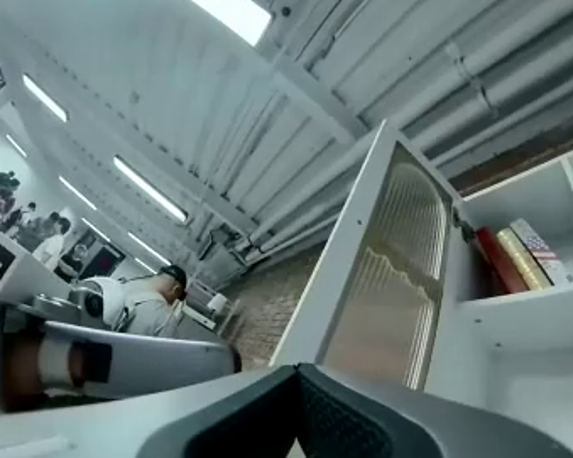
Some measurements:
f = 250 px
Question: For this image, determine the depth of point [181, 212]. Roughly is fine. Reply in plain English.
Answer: Along the camera's viewing axis, point [181, 212] is 308 cm out.

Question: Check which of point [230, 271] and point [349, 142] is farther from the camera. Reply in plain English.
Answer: Comparing point [230, 271] with point [349, 142], the object at greater depth is point [230, 271].

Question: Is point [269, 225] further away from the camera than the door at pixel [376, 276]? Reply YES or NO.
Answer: YES

